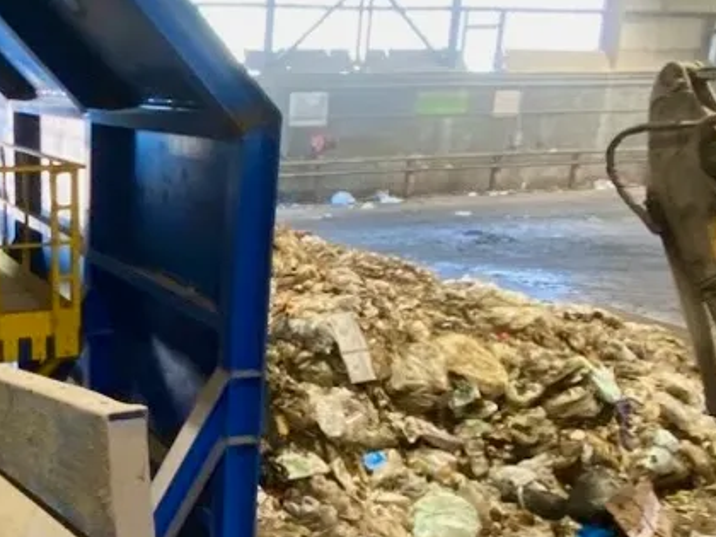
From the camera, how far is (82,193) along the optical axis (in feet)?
15.4

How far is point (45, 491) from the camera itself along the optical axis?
189cm

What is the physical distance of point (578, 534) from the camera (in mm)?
4906

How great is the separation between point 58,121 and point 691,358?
5008 millimetres

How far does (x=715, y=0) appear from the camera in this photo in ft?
69.3

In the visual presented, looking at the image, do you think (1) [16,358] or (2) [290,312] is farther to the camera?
(2) [290,312]

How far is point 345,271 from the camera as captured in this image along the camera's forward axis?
25.4 ft

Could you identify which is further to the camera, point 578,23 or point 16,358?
point 578,23

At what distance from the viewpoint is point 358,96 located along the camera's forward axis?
1691 centimetres

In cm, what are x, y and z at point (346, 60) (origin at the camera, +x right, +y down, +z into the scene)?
(-32, -351, 1691)

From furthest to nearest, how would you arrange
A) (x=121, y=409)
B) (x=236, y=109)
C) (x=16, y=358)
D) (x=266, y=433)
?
(x=266, y=433)
(x=16, y=358)
(x=236, y=109)
(x=121, y=409)

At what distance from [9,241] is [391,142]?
12.0 m

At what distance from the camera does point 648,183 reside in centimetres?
448

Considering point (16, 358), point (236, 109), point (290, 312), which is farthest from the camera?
point (290, 312)

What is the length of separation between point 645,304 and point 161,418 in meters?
7.07

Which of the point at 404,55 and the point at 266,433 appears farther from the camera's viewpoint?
the point at 404,55

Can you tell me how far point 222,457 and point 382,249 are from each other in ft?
29.9

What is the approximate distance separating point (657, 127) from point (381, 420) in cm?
206

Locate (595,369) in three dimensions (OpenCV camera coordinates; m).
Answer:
(1.38, 0.64, 6.32)

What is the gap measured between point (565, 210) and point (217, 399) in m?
14.2

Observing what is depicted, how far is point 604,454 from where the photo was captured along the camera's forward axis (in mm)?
5650

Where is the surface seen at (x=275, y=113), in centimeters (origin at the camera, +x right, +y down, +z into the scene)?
(-27, -48, 301)

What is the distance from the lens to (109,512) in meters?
1.64
